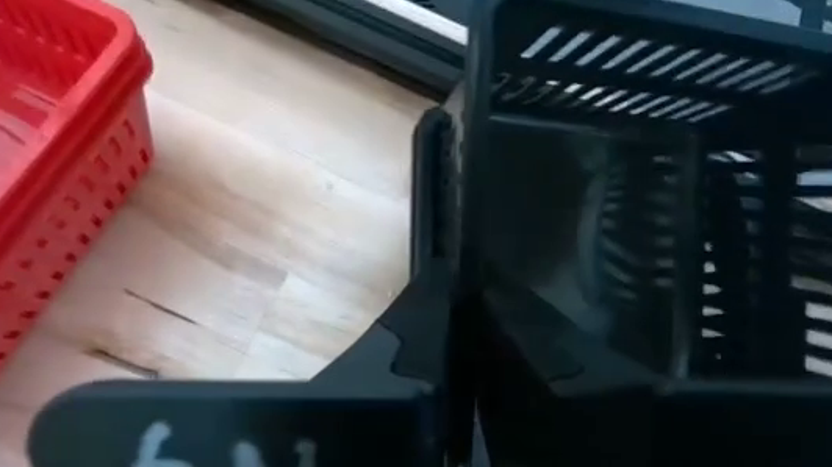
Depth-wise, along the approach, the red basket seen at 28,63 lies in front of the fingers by 8.9 cm.
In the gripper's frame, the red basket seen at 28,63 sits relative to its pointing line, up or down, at 3.7 cm up.
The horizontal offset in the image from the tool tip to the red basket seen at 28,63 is 14.6 cm to the left.
